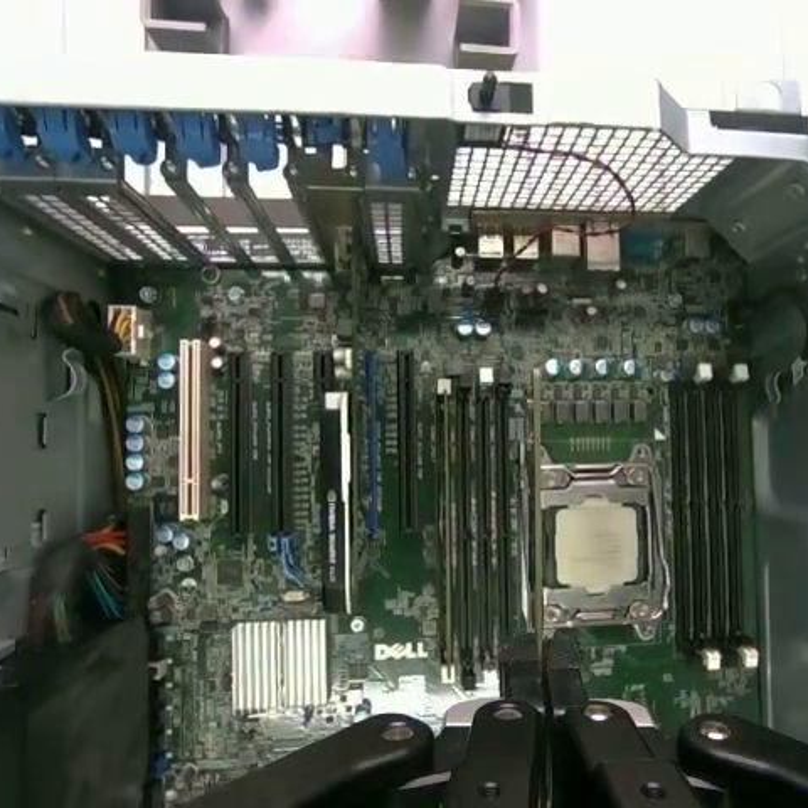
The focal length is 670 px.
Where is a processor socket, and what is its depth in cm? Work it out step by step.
Position in the image: (606, 571)
Edge pixels: (599, 465), (608, 623)
Size in the image = √((608 - 599)² + (623 - 465)²) = 158 px
True size ≈ 8.2 cm
Distance from the camera = focal length · true size / size in the image = 670 · 8.2 / 158 = 34.8 cm
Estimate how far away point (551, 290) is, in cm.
35.3
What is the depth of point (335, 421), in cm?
26.9
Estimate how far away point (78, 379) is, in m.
0.28
